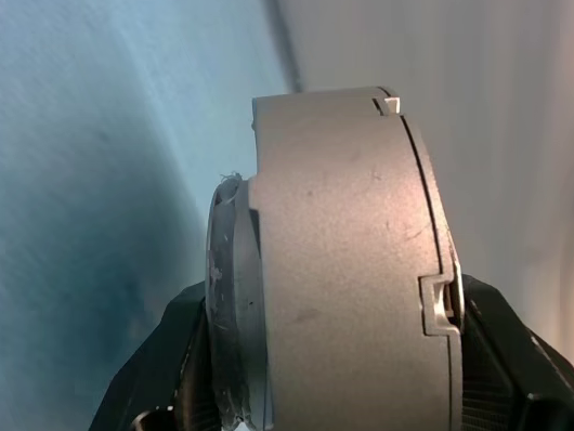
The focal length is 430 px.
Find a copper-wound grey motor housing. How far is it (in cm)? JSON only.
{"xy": [334, 300], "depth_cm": 6.6}
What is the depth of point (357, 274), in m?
0.067
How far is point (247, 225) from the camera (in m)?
0.079
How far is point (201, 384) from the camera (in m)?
0.074
